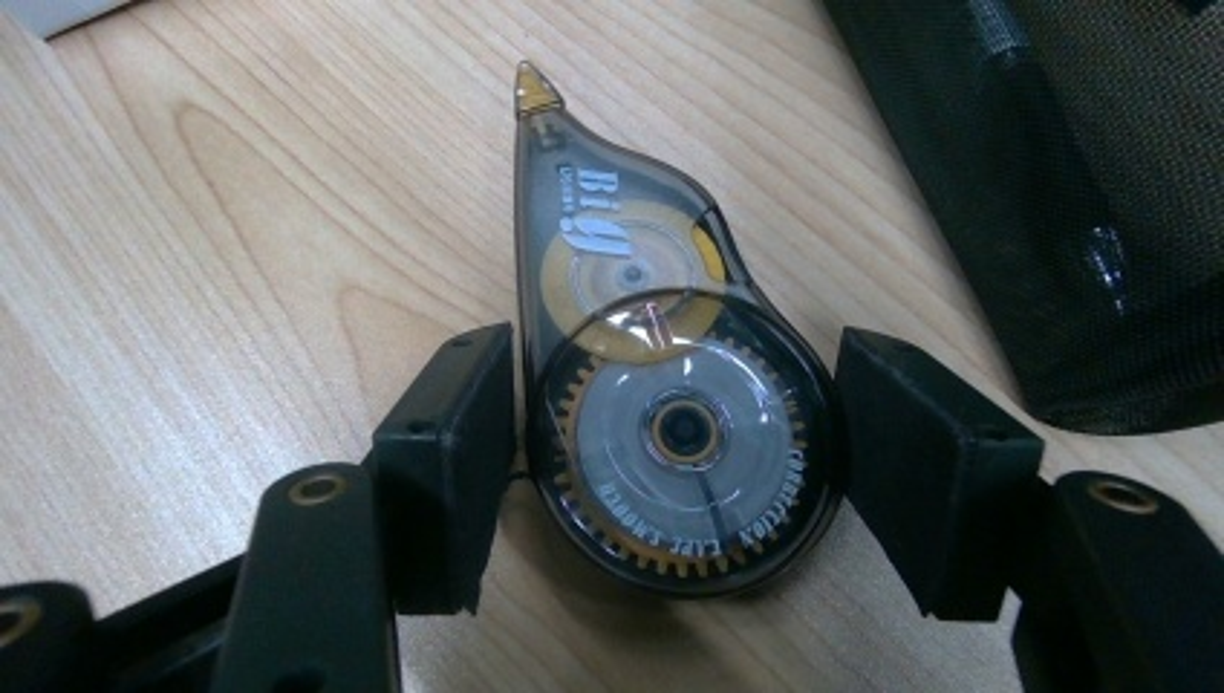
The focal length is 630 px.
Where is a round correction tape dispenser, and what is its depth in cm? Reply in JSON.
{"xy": [685, 428], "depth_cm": 8.1}
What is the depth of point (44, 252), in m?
0.119
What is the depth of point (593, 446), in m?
0.081
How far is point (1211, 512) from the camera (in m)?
0.107
